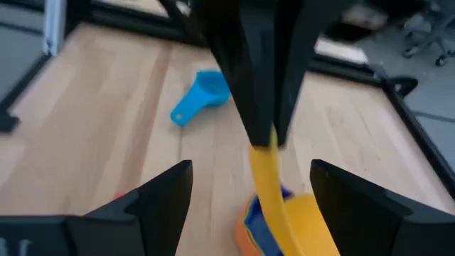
If someone viewed this photo upside down, would the yellow handle at (263, 155) look lower than the blue cup at (209, 93) to them?
Options: yes | no
no

Suppose a sound pulse were emitted from the camera. Which would it hit later, the blue cup at (209, 93) or the yellow handle at (263, 155)?
Options: the yellow handle | the blue cup
the blue cup

Would the yellow handle at (263, 155) lead if the yellow handle at (263, 155) and the blue cup at (209, 93) got reeled in toward the camera together?
Options: no | yes
yes

